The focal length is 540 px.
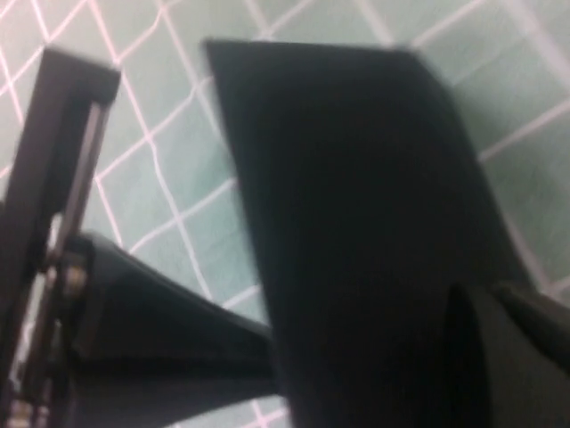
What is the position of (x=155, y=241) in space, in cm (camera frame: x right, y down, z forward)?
(-6.4, 0.8, 27.2)

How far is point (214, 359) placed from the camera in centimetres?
15.3

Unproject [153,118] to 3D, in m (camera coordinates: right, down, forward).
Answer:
(-0.068, -0.056, 0.283)

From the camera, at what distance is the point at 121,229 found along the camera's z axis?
0.286 metres

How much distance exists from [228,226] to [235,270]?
21 mm

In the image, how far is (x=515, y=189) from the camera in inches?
7.47

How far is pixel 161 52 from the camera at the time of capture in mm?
285

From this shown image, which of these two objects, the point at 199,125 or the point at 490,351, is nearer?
the point at 490,351

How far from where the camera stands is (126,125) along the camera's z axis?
292 mm

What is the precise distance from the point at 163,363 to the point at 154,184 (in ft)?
0.491

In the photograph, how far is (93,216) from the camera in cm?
29.6

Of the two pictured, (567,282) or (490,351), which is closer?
(490,351)

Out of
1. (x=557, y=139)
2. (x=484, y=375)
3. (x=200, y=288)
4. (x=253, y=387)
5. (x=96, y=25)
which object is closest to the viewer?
(x=484, y=375)

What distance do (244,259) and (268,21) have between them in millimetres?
111

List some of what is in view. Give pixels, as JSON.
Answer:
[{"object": "black flap lid", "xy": [356, 223]}]

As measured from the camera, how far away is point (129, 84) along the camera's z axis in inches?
11.59

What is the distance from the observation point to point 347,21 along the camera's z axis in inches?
9.13

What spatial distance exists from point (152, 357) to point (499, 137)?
0.140m
